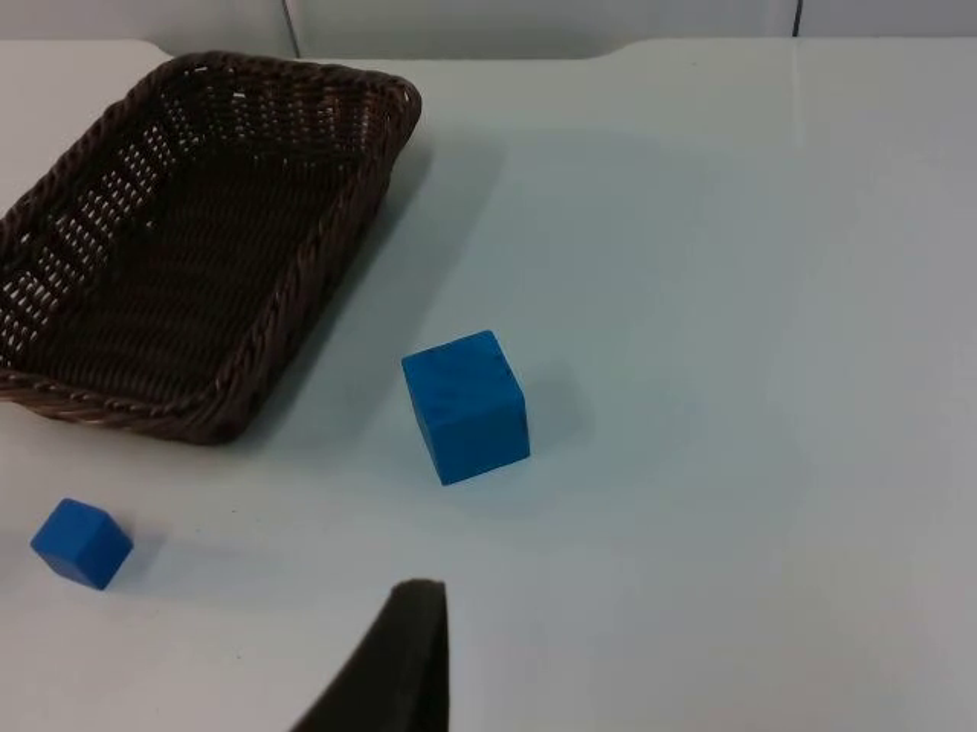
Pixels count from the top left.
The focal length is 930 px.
distance camera to the small blue block at column 83, row 545 - 436 mm
the small blue block at column 83, row 545 span across - 40 mm
